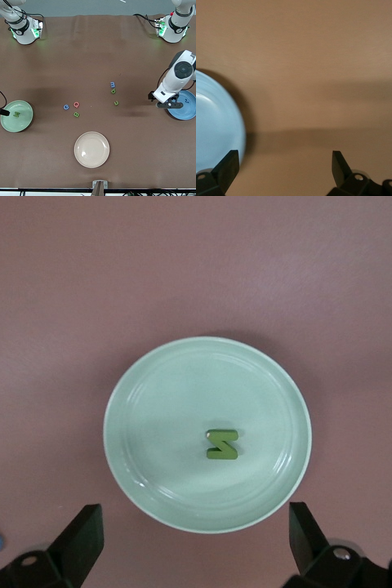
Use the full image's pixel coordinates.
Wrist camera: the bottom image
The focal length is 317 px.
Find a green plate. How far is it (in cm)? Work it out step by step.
Location: (158, 401)
Edge pixels: (103, 435), (311, 435)
Apparent size = 311 - 103 = 208 px
Real size ≈ 19.7 cm
Depth = focal length · real size / apparent size = 317 · 19.7 / 208 = 30.0 cm
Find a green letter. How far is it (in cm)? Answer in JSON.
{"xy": [222, 444], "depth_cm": 31.6}
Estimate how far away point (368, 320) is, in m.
0.29
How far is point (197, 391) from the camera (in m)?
0.31
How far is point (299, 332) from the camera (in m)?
0.30
